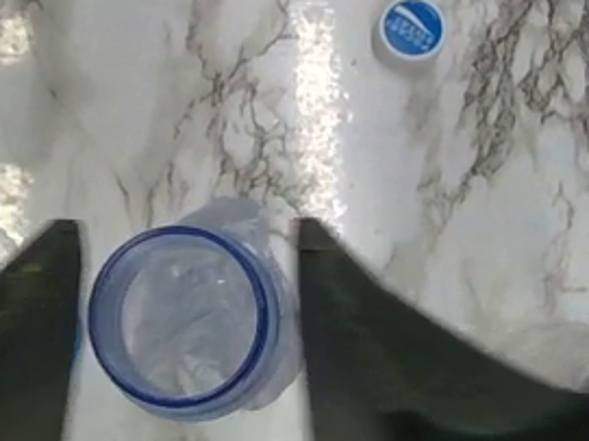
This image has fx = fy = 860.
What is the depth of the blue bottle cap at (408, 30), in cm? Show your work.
Real span ≈ 2.7 cm
Opposite edges: (379, 30), (444, 30)
Span in the image = 444 - 379 = 65 px
Distance = focal length × real span / span in the image = 860 × 2.7 / 65 = 35.7 cm
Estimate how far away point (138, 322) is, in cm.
13.8
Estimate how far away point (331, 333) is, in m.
0.12
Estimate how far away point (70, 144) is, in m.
0.36
